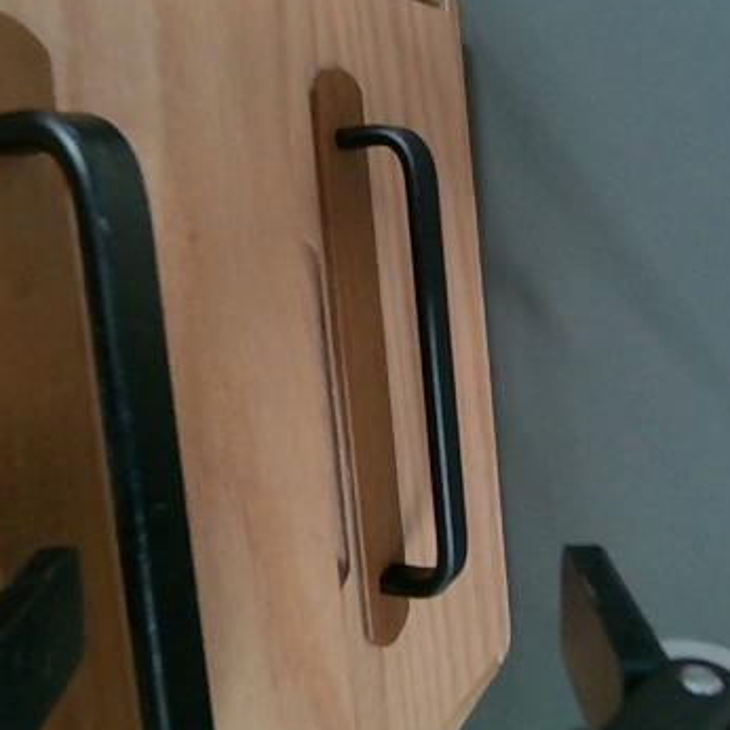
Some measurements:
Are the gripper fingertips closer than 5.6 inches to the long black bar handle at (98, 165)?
yes
